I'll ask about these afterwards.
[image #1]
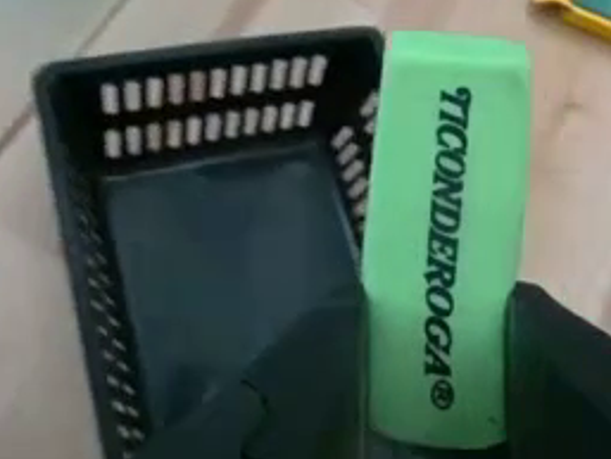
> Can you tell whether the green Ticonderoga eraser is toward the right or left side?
right
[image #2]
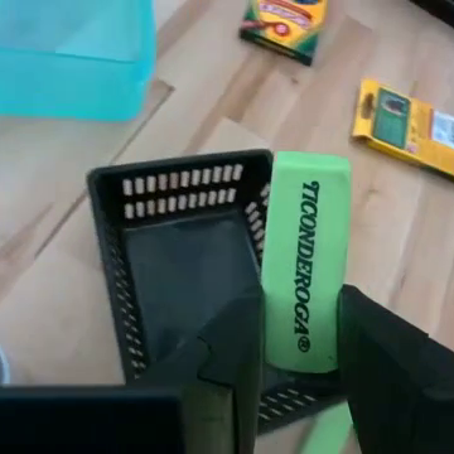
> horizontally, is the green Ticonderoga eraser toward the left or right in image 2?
right
